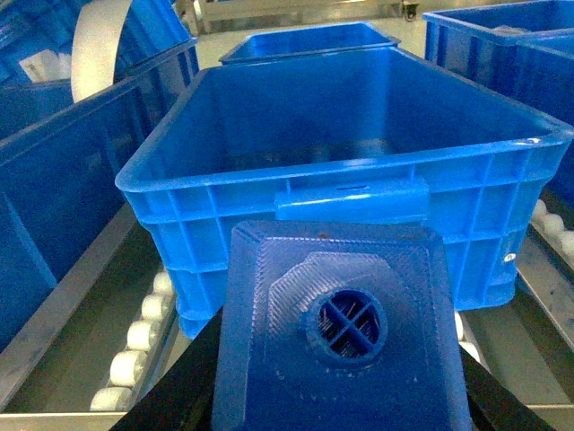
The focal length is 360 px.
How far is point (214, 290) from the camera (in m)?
0.300
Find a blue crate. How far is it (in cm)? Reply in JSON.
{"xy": [378, 136], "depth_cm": 65.6}
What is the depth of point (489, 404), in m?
0.062
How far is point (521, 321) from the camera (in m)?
0.326
